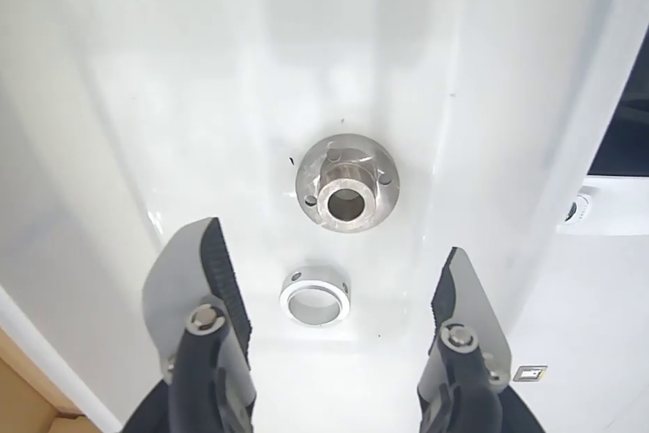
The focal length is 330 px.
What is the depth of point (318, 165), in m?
0.17
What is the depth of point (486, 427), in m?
0.07
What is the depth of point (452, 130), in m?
0.17
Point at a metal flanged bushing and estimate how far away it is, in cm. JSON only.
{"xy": [346, 179], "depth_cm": 15.8}
